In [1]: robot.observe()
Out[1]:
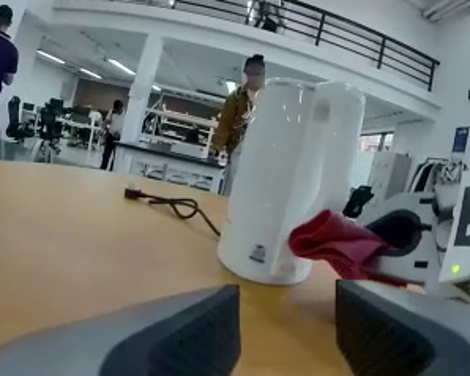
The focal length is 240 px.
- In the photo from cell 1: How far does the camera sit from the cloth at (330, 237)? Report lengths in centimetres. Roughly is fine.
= 22
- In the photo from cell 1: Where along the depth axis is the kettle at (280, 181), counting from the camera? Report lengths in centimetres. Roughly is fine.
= 28
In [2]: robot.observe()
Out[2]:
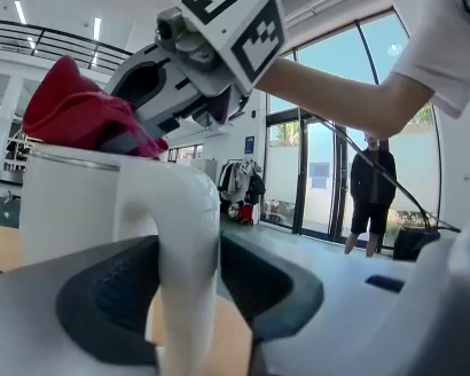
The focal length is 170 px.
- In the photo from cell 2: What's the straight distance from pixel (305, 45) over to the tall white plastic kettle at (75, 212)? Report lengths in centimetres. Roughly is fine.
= 399
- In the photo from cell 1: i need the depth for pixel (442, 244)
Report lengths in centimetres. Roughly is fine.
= 15
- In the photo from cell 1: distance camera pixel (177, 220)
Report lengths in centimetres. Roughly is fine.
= 50
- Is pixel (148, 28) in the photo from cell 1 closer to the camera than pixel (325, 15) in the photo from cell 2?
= nope
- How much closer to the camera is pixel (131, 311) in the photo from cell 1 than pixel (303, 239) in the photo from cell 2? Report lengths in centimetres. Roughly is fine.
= 274
